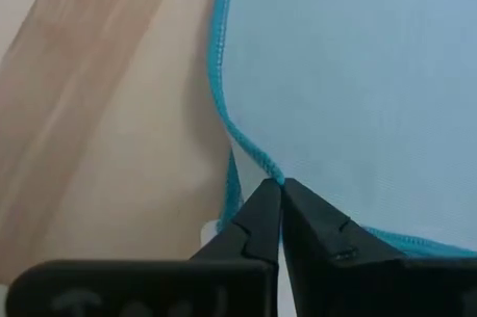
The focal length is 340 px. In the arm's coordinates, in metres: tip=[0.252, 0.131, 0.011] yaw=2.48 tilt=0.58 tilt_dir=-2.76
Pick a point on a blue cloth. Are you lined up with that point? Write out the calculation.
Blue cloth: pixel (383, 48)
Going straight down, the gripper lands at: (250, 188)
Offset right in the image ≈ 0.070 m
Offset up in the image ≈ 0.067 m
Image right, in the arm's axes = (cos(yaw), sin(yaw)) = (cos(2.48), sin(2.48)) = (-0.789, 0.614)
Image up, in the arm's axes = (-sin(yaw), cos(yaw)) = (-0.614, -0.789)
Move = offset right * image right + offset up * image up = 0.070 * (-0.789, 0.614) + 0.067 * (-0.614, -0.789) = (-0.096, -0.010) m
Goal = tip + move = (0.252, 0.131) + (-0.096, -0.010) = (0.156, 0.121) m
Distance to move = sqrt((-0.096)^2 + (-0.010)^2) = 0.097 m
Lined up (within 0.02 m)? 0.097 >= 0.02, so no
